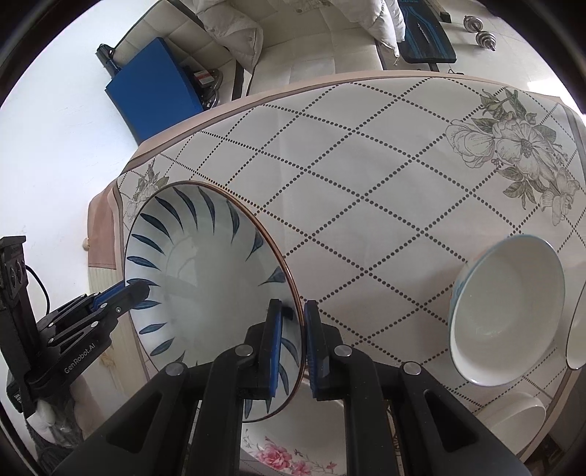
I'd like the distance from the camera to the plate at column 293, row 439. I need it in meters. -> 0.218 meters.
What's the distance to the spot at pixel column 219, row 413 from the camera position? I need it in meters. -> 0.046 meters.
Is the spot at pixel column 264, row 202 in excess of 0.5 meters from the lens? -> No.
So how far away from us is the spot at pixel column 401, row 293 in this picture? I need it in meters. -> 0.182 meters.
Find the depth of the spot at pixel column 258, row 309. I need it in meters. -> 0.137 meters.
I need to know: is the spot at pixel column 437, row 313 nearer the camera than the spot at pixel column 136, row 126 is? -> Yes.
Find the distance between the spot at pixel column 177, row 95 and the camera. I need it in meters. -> 0.574 meters.
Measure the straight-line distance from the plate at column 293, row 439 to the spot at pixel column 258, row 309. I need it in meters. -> 0.231 meters.
